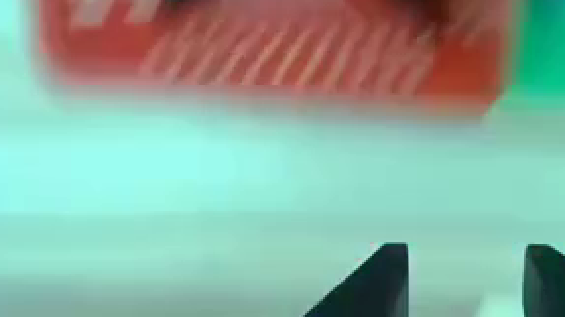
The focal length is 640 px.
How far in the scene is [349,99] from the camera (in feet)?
0.517

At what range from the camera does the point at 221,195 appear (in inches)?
9.16

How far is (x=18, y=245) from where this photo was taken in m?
0.253

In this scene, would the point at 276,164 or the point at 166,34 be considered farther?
the point at 276,164

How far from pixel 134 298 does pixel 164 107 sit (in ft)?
0.243

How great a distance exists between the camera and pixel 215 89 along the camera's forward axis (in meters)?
0.167

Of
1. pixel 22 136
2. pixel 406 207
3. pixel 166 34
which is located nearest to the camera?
pixel 166 34

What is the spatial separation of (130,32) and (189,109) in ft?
0.144

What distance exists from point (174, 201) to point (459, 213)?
10.1cm

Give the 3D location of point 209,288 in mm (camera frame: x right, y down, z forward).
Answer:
(-25, 48, 244)

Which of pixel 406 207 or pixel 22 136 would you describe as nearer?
pixel 406 207

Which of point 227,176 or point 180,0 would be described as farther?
point 227,176

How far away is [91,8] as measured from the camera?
0.179 metres

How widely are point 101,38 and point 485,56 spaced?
100 mm

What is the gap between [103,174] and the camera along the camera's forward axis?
23.9 centimetres

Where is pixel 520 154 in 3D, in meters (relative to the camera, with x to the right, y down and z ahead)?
(0.081, -0.001, 0.208)

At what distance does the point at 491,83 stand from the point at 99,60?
0.099 meters

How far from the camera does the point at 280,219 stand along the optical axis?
23.1 centimetres

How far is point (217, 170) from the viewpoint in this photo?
0.230m

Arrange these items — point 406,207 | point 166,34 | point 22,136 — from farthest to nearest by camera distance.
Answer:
point 22,136
point 406,207
point 166,34

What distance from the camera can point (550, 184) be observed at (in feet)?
0.683

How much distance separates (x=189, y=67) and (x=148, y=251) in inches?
3.59

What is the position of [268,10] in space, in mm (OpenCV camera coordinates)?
(-3, -47, 207)
